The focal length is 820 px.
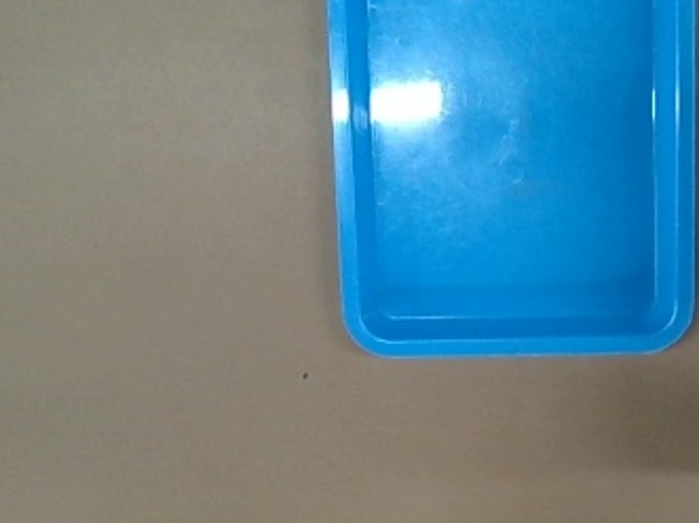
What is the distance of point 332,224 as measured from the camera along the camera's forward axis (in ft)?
2.146

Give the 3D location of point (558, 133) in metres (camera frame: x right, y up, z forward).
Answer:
(0.159, 0.097, 0.610)

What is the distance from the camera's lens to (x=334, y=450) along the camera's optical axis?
674 mm

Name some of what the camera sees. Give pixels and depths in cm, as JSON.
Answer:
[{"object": "tray", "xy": [353, 117], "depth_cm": 62.1}]

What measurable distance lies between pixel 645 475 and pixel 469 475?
0.142 metres

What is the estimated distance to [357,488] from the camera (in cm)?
67.4

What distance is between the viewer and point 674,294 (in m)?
0.581

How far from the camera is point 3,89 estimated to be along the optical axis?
695 mm

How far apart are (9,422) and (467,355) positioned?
0.390 meters

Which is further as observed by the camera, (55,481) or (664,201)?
(55,481)

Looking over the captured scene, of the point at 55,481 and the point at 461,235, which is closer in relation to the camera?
the point at 461,235

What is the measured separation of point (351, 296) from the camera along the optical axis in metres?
0.631

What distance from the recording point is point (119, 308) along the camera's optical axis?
697 millimetres

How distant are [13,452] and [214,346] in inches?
7.83

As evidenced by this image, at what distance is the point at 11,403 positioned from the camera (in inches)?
28.56

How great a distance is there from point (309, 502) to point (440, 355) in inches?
6.88

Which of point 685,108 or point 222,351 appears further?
point 222,351

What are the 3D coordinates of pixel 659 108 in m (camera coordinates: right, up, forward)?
(0.231, 0.115, 0.587)
